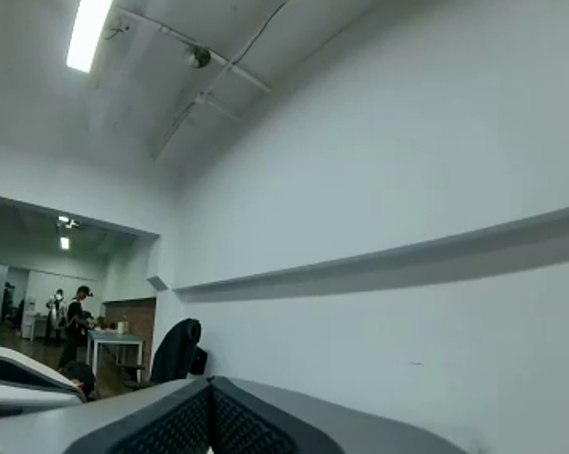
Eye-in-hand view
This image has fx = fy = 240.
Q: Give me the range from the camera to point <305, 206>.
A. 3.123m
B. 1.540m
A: B.
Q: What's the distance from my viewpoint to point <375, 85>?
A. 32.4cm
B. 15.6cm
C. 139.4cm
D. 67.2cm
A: C.
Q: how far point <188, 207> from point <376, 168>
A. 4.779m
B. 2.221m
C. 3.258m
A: B.
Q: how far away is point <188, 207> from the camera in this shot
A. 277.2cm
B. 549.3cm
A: A.
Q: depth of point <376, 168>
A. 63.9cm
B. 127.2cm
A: B.
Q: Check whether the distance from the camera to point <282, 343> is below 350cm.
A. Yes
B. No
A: A.
